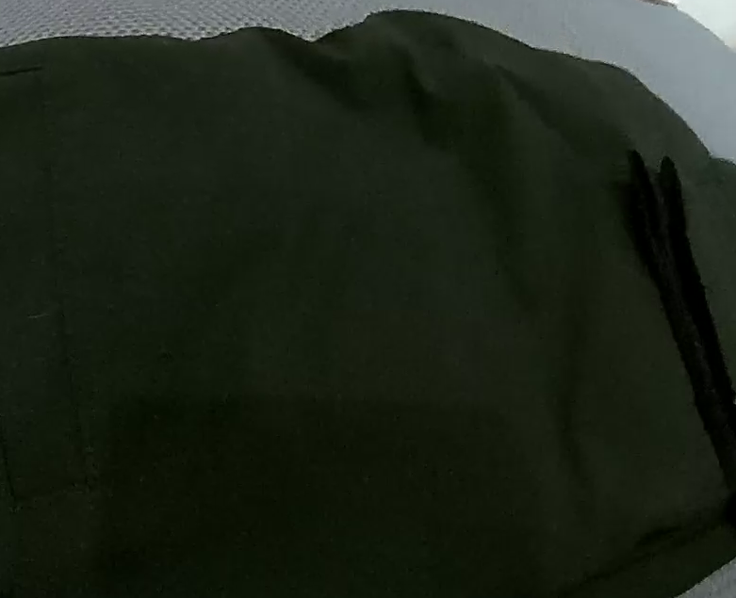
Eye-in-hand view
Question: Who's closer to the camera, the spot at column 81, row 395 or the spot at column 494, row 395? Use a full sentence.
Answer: Between the spot at column 81, row 395 and the spot at column 494, row 395, the lens is nearest to the spot at column 81, row 395.

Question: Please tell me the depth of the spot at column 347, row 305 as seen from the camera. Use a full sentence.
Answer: The distance from the camera to the spot at column 347, row 305 is 13.4 centimetres.

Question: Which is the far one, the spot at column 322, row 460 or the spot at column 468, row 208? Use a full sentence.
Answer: Comparing the spot at column 468, row 208 and the spot at column 322, row 460, the more distant object is the spot at column 468, row 208.

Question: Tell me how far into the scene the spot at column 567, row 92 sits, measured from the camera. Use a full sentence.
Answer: The spot at column 567, row 92 is at a depth of 22.1 centimetres.

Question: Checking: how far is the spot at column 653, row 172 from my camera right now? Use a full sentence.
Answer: The spot at column 653, row 172 has a depth from the camera of 21.7 centimetres.

